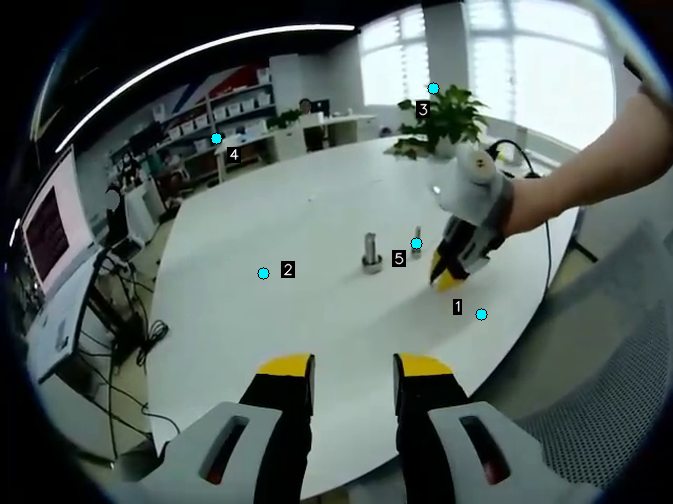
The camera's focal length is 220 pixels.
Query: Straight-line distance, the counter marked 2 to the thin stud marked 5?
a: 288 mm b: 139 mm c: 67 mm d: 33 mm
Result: a
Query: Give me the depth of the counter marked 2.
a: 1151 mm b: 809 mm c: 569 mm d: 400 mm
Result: d
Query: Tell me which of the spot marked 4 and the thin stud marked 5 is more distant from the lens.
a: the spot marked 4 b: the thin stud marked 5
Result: a
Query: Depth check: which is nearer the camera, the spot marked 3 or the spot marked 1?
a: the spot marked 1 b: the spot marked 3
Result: a
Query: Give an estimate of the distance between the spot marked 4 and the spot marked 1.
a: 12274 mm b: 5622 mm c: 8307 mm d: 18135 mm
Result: b
